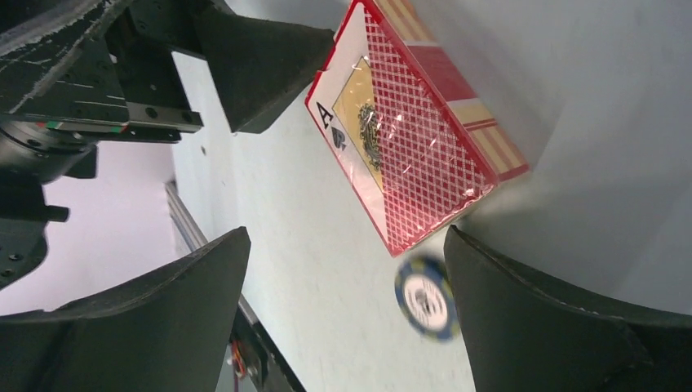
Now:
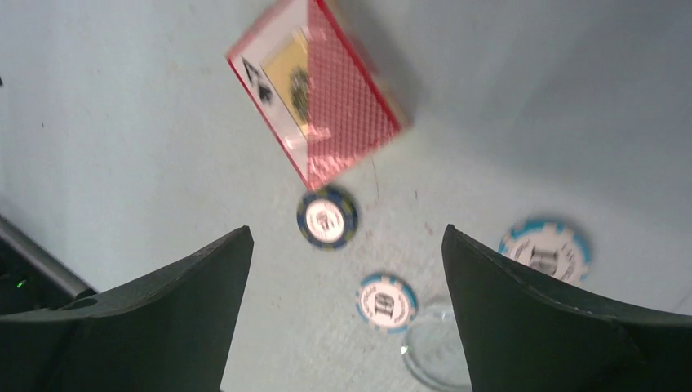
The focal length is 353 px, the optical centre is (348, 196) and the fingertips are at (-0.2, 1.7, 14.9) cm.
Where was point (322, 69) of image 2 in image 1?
[387, 97]
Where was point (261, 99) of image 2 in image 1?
[336, 144]
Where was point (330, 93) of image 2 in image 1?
[400, 127]
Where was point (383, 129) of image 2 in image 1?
[469, 174]
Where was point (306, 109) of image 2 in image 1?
[376, 150]
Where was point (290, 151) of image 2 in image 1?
[368, 205]
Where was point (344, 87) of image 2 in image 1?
[414, 118]
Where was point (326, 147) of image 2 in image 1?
[403, 199]
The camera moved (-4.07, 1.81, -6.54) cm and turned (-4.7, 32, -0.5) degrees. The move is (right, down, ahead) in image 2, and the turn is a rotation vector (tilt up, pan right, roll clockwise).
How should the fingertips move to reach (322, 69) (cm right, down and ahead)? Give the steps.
In image 1: (387, 97)
Lens distortion: small
Corrected for the turn = (387, 97) rotated by (4.7, -32, 0.5) degrees = (177, 51)
Shift in x = 177 − 322 = -145 px
Pixels from centre = 177 − 348 = -171 px
Depth = (focal length × move right − pixels from centre × move ahead) / shift = (353 × (-4.07) − (-171) × (-6.54)) / (-145) = (-1436.71 − 1118.34) / (-145) = -2555.05 / (-145) = 17.6 cm
Right of the camera = (x − centre x) × depth / focal length = (322 − 348) × 17.6 / 353 = -1.3 cm
Down from the camera = (y − centre y) × depth / focal length = (69 − 196) × 17.6 / 353 = -6.3 cm
From the fingertips = (right, down, depth) − fingertips = (-1.3, -6.3, 17.6) − (-0.2, 1.7, 14.9) = (-1.1, -8.0, 2.7) cm
Between the fingers? no
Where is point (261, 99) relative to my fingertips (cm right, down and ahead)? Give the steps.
In image 1: (336, 144)
Lens distortion: small
Corrected for the turn = (336, 144) rotated by (4.7, -32, 0.5) degrees = (109, 98)
Shift in x = 109 − 261 = -152 px
Pixels from centre = 109 − 348 = -239 px
Depth = (focal length × move right − pixels from centre × move ahead) / shift = (353 × (-4.07) − (-239) × (-6.54)) / (-152) = (-1436.71 − 1563.06) / (-152) = -2999.77 / (-152) = 19.7 cm
Right of the camera = (x − centre x) × depth / focal length = (261 − 348) × 19.7 / 353 = -4.9 cm
Down from the camera = (y − centre y) × depth / focal length = (99 − 196) × 19.7 / 353 = -5.4 cm
From the fingertips = (right, down, depth) − fingertips = (-4.9, -5.4, 19.7) − (-0.2, 1.7, 14.9) = (-4.7, -7.1, 4.8) cm
Between the fingers? no
